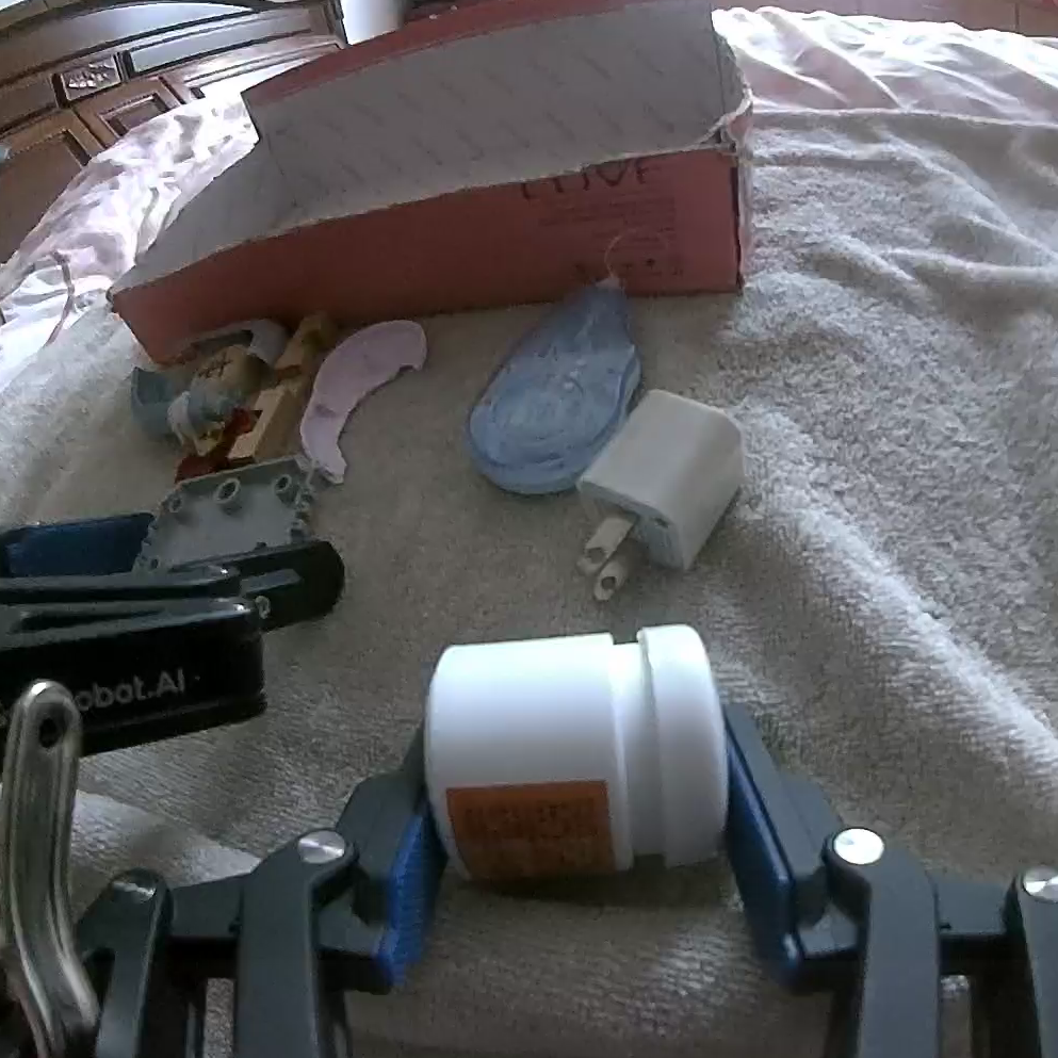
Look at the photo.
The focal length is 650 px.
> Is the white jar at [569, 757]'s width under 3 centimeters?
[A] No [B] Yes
[A] No
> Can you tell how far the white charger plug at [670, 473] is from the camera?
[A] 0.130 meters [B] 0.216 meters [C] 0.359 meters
[A] 0.130 meters
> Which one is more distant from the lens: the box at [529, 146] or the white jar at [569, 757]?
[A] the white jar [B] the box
[B] the box
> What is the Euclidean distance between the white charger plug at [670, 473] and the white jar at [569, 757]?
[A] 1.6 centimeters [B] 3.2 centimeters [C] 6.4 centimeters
[C] 6.4 centimeters
